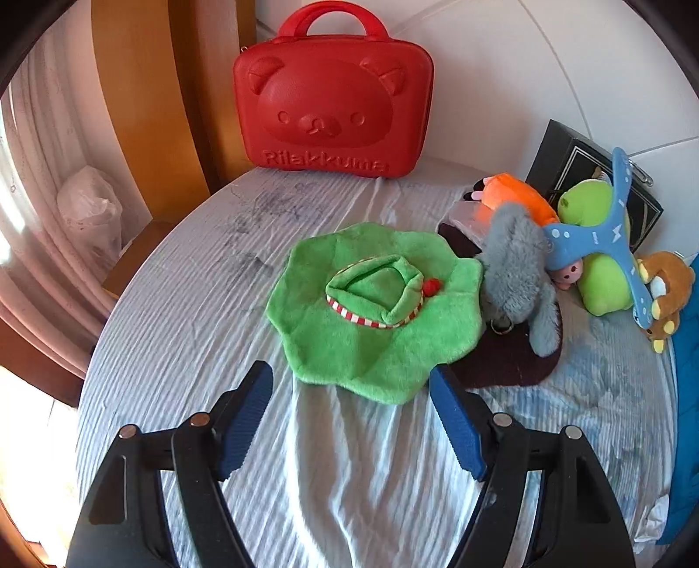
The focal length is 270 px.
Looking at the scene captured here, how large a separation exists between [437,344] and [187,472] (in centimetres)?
19.8

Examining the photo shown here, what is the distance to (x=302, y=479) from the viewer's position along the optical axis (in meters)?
0.174

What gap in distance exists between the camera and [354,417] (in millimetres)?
207

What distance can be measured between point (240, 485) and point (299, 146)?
421 mm

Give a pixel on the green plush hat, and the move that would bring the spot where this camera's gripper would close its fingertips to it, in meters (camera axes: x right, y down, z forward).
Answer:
[371, 306], offset (0.021, -0.026, 0.105)

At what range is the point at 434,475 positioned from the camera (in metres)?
0.177

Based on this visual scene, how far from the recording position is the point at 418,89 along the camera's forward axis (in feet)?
0.863

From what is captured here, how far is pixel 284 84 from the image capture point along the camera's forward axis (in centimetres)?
26.6

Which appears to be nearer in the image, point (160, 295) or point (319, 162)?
point (160, 295)

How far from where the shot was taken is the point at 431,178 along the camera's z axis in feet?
1.382

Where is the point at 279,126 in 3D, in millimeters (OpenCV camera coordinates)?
(-98, -240, 318)

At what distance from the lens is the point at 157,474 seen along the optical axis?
0.057 metres

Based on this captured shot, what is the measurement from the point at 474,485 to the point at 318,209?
36.9cm

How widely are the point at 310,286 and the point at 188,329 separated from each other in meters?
0.141

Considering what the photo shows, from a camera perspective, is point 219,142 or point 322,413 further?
point 219,142

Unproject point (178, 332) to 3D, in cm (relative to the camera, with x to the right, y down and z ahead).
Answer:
(-18.1, 3.9, 24.4)

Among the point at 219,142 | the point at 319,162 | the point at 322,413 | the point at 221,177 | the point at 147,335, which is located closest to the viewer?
the point at 322,413

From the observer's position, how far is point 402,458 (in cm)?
18.7
